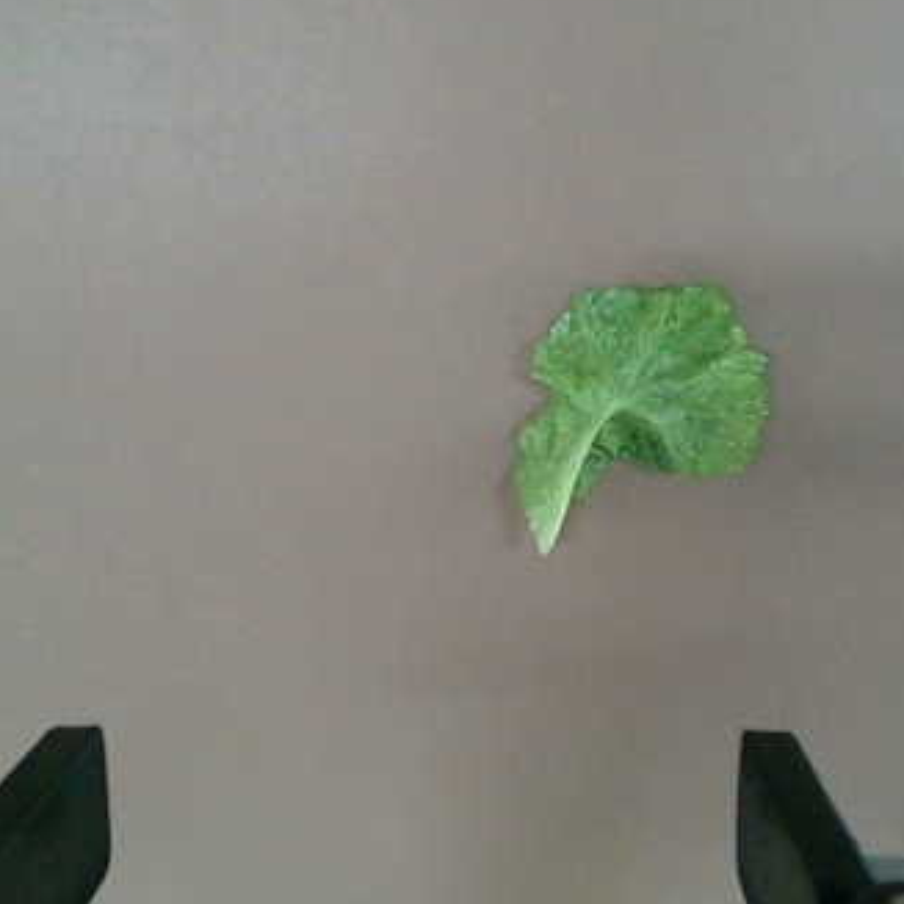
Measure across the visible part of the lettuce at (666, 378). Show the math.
Physical size ≈ 14.1 cm
Opposite edges: (517, 443), (748, 343)
Size in the image = sqrt((748 - 517)^2 + (443 - 343)^2) = 252 px
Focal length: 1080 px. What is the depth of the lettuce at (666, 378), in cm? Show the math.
Depth = focal length * physical size / size in the image = 1080 * 14.1 / 252 = 60.4 cm
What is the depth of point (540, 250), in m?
0.595
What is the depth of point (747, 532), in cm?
63.1
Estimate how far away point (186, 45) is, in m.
0.565
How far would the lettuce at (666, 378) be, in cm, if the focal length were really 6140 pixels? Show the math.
Depth = focal length * physical size / size in the image = 6140 * 14.1 / 252 = 343.5 cm
